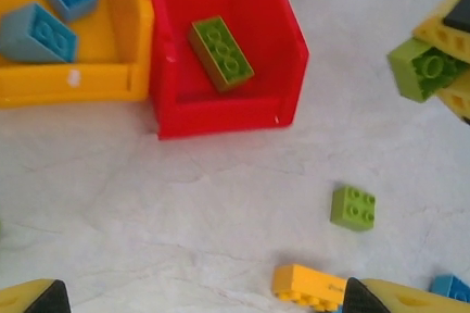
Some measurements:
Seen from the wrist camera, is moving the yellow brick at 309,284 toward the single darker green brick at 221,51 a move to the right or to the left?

left

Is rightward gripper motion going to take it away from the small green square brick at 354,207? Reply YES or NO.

NO

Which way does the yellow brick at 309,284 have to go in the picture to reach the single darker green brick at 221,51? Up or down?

up

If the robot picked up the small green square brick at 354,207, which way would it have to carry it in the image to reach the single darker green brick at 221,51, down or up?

up

